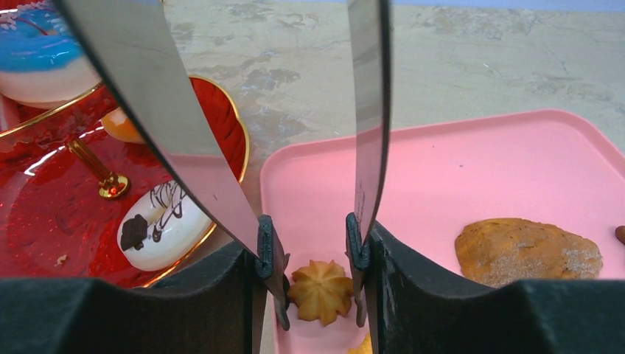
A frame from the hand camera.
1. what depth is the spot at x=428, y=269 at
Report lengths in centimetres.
approximately 7.8 cm
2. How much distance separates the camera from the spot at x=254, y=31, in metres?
approximately 0.424 m
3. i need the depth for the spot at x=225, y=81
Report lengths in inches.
approximately 14.2 in
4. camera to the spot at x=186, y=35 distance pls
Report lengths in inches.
approximately 16.6 in
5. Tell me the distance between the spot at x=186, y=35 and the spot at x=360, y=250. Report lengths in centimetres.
approximately 42.7 cm
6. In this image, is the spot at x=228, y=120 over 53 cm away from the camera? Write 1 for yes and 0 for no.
0
